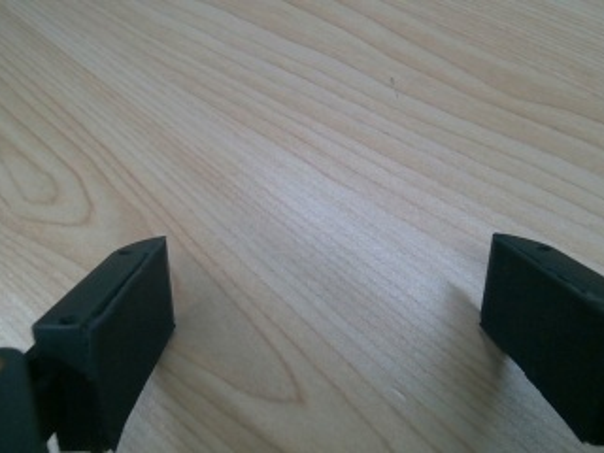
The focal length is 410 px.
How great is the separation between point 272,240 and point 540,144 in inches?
3.64

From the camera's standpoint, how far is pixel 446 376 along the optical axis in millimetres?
98

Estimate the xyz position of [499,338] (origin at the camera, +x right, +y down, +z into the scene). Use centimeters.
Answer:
(4.4, 2.5, 9.3)

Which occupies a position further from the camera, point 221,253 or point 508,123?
point 508,123

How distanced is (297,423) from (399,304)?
0.126ft

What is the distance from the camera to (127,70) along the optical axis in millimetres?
147

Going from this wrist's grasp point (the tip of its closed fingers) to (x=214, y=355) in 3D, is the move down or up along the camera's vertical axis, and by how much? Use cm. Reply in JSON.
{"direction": "down", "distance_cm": 2.5}

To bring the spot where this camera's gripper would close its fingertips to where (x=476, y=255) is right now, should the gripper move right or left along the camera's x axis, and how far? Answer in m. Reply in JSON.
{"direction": "right", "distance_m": 0.042}

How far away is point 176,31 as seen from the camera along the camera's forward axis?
0.519ft

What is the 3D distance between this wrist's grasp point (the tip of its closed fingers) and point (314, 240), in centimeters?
0.4

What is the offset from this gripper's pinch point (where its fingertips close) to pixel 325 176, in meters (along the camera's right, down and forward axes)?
(0.001, -0.022, 0.013)

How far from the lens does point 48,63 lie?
0.15m

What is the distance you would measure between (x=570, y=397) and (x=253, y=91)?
12.2cm

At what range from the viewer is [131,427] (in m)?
0.09

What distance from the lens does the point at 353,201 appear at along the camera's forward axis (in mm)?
121

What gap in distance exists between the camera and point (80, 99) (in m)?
0.14

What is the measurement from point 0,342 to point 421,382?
103mm

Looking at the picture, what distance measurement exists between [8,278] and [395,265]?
0.341ft

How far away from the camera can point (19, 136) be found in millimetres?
131

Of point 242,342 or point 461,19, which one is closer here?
point 242,342

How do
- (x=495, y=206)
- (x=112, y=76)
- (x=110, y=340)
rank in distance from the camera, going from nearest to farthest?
(x=110, y=340), (x=495, y=206), (x=112, y=76)

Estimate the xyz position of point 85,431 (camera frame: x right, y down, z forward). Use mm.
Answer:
(-32, 31, 60)

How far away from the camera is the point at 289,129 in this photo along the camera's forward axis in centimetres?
13.4

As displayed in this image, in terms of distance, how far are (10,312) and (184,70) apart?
9.6 cm

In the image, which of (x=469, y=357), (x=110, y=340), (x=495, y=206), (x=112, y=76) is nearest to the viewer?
(x=110, y=340)

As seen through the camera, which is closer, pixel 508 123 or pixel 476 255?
pixel 476 255

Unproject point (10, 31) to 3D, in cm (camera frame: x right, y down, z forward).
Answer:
(-11.5, -7.7, 15.7)
